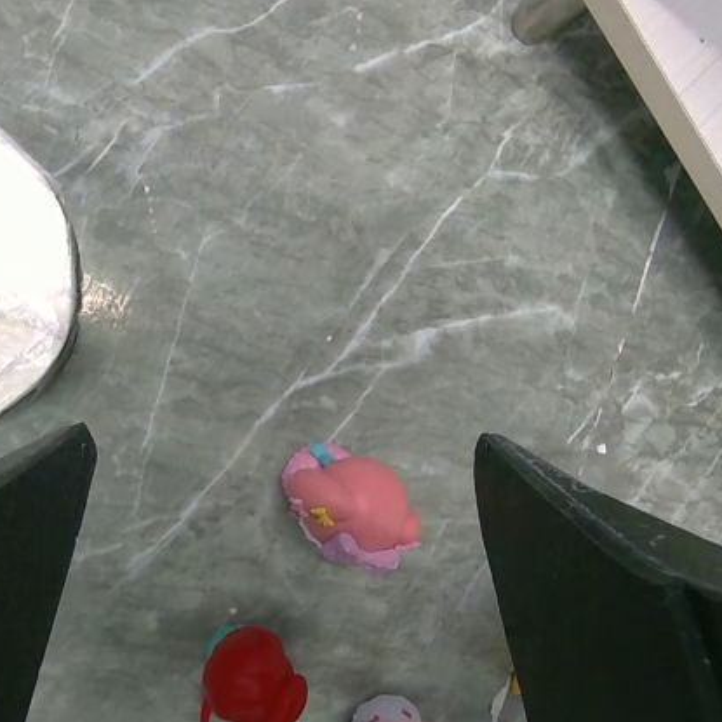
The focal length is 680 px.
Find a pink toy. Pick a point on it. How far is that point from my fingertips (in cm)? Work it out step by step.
Where the fingertips would meet: pixel (280, 445), depth ~ 14.9 cm
Pink toy: pixel (350, 503), depth ~ 25.3 cm
Forward = object depth - fingertip depth = 25.3 - 14.9 = 10.4 cm
Right of the fingertips ~ 2.2 cm
Down from the fingertips ~ 3.4 cm
Distance = sqrt(forward**2 + right**2 + down**2) = sqrt(10.4**2 + 2.2**2 + 3.4**2) = 11.2 cm
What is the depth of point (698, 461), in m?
0.384
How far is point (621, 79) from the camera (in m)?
0.372
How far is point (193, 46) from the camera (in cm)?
29.2
